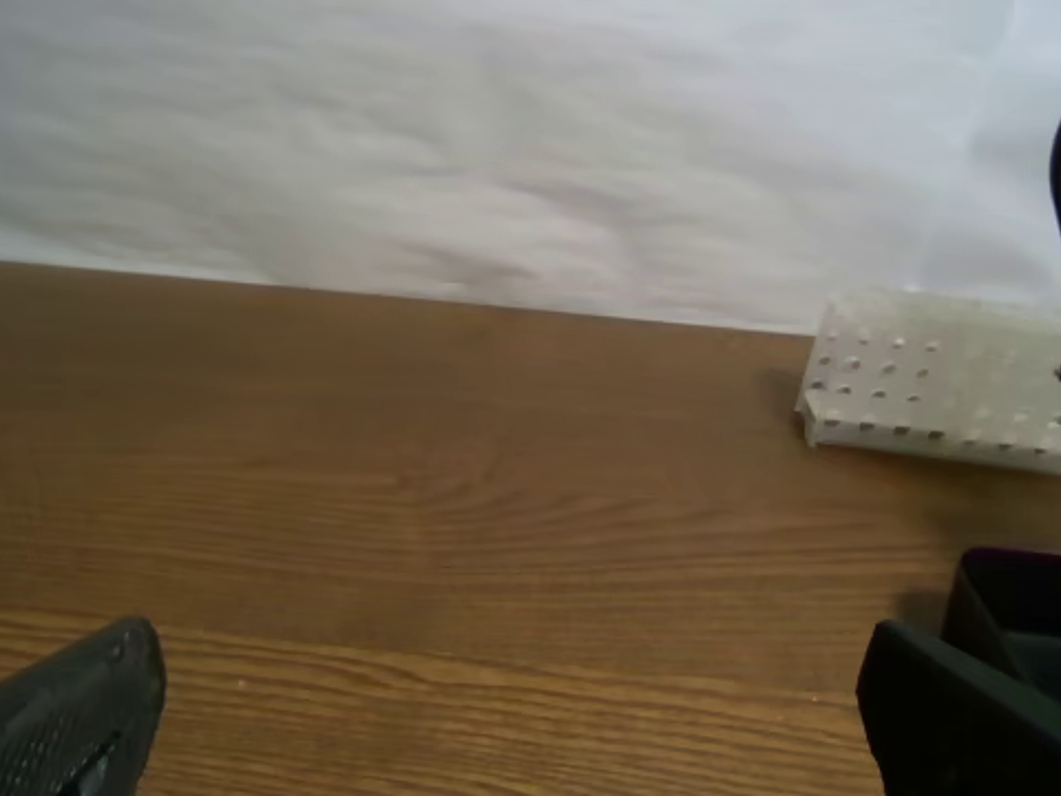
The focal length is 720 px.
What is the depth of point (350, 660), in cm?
30.2
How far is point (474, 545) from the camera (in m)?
0.37
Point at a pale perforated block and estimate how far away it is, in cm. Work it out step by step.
Location: (953, 381)
Endpoints: (949, 459), (970, 301)
Size in the image = √((970 − 949)² + (459 − 301)²) = 159 px
Actual size ≈ 10.2 cm
Depth = focal length × actual size ÷ size in the image = 720 × 10.2 ÷ 159 = 46.2 cm
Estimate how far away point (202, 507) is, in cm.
37.9
